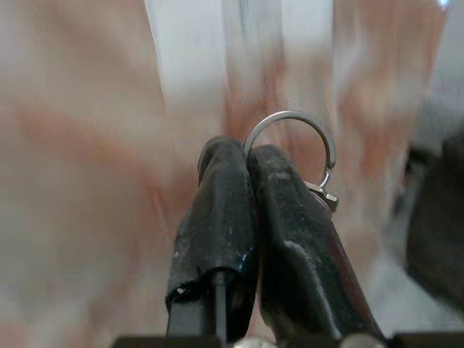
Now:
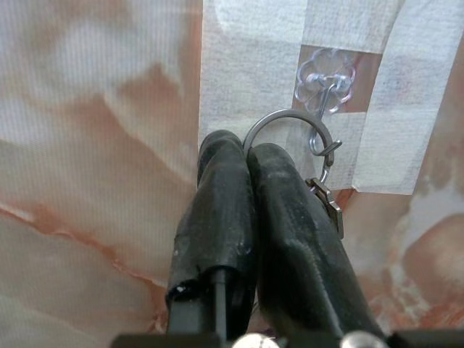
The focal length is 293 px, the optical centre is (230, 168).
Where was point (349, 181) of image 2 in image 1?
[279, 30]
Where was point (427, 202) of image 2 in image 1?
[344, 42]
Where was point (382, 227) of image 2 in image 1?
[315, 72]
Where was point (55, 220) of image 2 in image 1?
[32, 113]
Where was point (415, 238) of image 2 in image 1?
[342, 79]
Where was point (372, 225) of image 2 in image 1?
[306, 71]
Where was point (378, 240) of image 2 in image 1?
[314, 85]
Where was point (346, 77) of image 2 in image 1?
out of view
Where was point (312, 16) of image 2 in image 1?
out of view
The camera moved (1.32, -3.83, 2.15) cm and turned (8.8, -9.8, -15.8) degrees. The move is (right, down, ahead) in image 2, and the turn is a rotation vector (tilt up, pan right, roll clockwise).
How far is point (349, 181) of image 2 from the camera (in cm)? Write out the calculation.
In image 1: (279, 30)
Lens distortion: small
Corrected for the turn = (279, 30) rotated by (-8.8, 9.8, 15.8) degrees = (358, 100)
Parallax in y = 100 - 181 = -81 px
Pixels from centre = 100 - 168 = -68 px
Depth = (focal length × move down - pixels from centre × move ahead) / parallax = (293 × (-3.83) - (-68) × 2.15) / (-81) = (-1122.19 - (-146.2)) / (-81) = -975.99 / (-81) = 12.0 cm
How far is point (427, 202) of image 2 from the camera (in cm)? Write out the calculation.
In image 1: (344, 42)
Lens distortion: small
Corrected for the turn = (344, 42) rotated by (-8.8, 9.8, 15.8) degrees = (425, 127)
Parallax in y = 127 - 202 = -75 px
Pixels from centre = 127 - 168 = -41 px
Depth = (focal length × move down - pixels from centre × move ahead) / parallax = (293 × (-3.83) - (-41) × 2.15) / (-75) = (-1122.19 - (-88.15)) / (-75) = -1034.04 / (-75) = 13.8 cm
